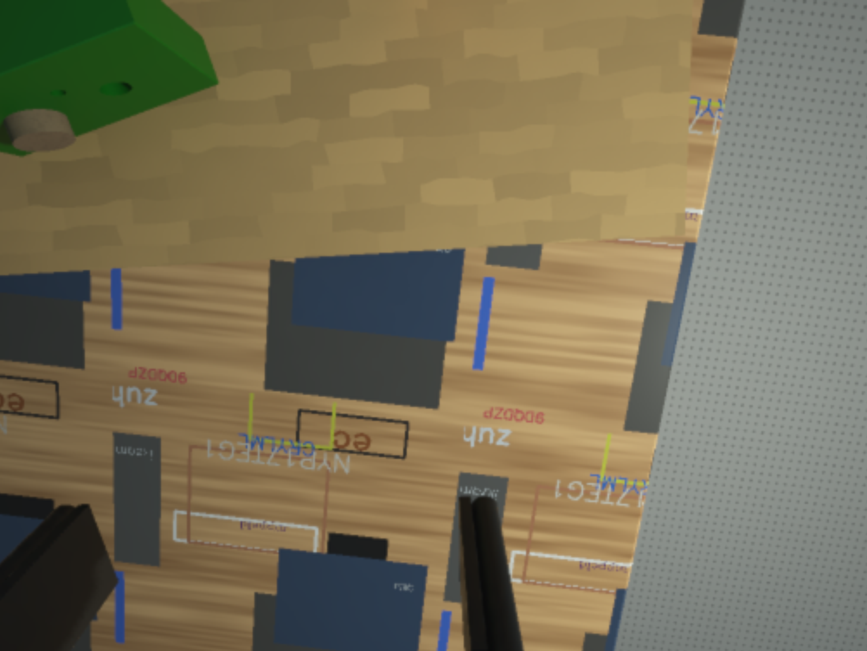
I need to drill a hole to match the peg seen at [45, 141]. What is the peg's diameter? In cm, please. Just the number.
2.2
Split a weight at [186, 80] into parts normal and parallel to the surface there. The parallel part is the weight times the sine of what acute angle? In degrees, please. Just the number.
90
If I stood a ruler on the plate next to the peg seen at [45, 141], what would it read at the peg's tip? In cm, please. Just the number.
0.9
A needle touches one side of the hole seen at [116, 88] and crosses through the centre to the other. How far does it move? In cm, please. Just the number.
1.2
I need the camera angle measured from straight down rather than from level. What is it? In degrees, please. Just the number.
9
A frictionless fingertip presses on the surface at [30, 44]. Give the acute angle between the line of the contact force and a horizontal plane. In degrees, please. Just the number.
90
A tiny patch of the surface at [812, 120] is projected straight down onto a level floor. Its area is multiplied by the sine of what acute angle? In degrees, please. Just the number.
90
